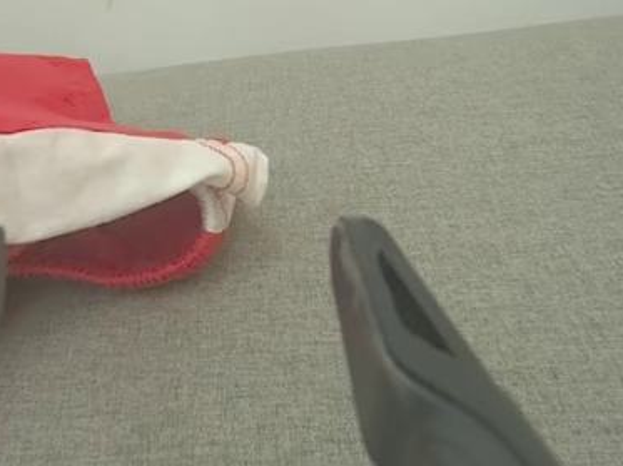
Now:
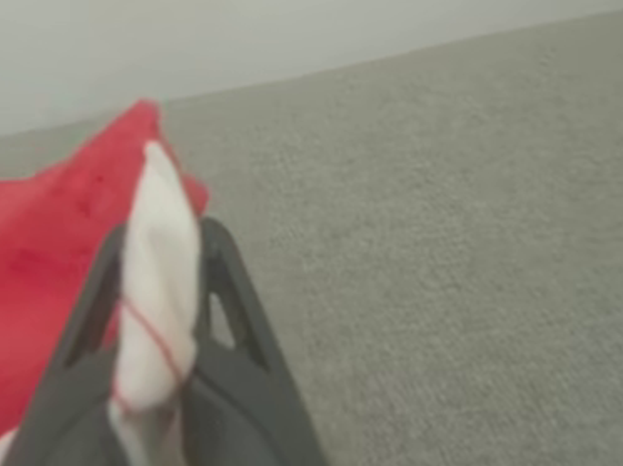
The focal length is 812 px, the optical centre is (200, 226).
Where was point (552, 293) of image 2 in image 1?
out of view
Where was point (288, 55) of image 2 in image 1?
[421, 22]
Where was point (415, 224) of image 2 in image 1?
[584, 145]
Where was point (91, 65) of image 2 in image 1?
[237, 16]
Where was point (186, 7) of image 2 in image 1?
out of view
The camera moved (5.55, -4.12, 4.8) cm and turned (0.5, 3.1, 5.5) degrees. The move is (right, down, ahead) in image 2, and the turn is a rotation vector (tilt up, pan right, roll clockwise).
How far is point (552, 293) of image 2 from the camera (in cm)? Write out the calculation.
Match in image 1: out of view, so can't triangulate
Depth by eye ≈ 23.4 cm
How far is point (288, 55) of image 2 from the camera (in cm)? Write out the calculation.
Match in image 1: (421, 22)
Lens distortion: small
Corrected for the turn = (421, 22) rotated by (-0.5, -3.1, -5.5) degrees = (354, 14)
Shift in x = 354 - 288 = 66 px
Pixels from centre = 354 - 200 = 154 px
Depth = (focal length · move right - pixels from centre · move ahead) / shift = (812 · 5.55 - 154 · 4.8) / 66 = (4506.6 - 739.2) / 66 = 3767.4 / 66 = 57.1 cm
